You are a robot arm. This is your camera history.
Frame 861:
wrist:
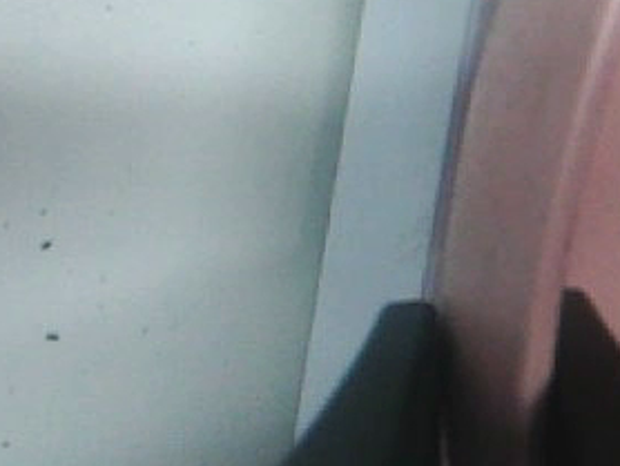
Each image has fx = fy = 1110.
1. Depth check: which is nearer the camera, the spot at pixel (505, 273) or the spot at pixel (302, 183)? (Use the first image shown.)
The spot at pixel (505, 273) is closer.
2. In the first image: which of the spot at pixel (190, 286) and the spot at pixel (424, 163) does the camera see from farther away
The spot at pixel (190, 286) is further.
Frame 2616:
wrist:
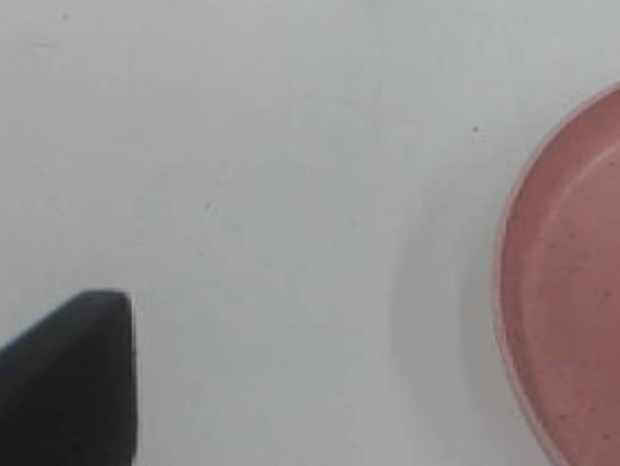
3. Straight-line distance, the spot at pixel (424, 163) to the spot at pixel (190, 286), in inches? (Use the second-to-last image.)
Approximately 2.0 inches.
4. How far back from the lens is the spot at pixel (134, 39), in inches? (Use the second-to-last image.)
Estimated at 6.4 inches.
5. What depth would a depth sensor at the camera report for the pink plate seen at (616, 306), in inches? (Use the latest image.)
It's about 15.2 inches away.
